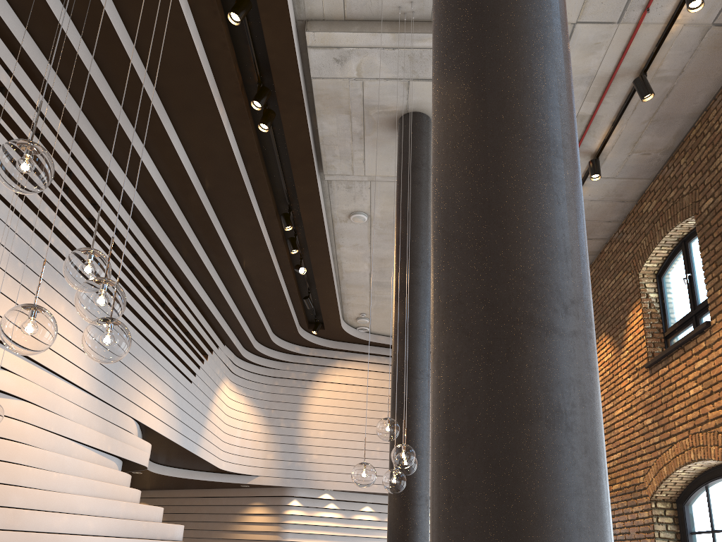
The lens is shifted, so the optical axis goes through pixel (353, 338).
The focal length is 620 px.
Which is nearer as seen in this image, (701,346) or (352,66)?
(352,66)

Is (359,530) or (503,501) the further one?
(359,530)

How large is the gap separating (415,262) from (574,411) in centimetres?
507

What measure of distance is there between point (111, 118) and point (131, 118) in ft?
0.96

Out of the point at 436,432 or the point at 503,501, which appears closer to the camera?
the point at 503,501

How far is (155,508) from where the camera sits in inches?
270

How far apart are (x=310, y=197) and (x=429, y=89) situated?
8.20 ft

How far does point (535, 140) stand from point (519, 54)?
25cm

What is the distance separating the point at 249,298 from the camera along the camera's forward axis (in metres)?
11.0

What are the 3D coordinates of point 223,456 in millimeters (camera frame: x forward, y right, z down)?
(12341, -2593, 2353)

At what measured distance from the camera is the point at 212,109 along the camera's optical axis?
6.61 meters

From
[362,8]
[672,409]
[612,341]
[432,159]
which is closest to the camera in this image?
[432,159]

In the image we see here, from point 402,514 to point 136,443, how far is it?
13.4ft

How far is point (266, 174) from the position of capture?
810 cm

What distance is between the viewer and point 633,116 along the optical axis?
695cm

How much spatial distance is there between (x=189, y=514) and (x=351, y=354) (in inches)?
213

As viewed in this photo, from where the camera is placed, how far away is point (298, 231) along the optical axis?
9.65 meters

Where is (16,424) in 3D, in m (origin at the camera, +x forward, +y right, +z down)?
(5.32, -2.89, 0.74)

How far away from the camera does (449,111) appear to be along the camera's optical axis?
157cm

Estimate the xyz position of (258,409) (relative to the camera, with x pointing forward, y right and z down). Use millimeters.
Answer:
(13397, -2055, 1536)

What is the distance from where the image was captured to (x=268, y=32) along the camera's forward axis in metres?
5.82

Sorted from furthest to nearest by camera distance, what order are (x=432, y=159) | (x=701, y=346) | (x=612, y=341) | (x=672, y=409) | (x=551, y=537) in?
(x=612, y=341), (x=672, y=409), (x=701, y=346), (x=432, y=159), (x=551, y=537)

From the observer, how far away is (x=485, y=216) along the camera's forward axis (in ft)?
4.59
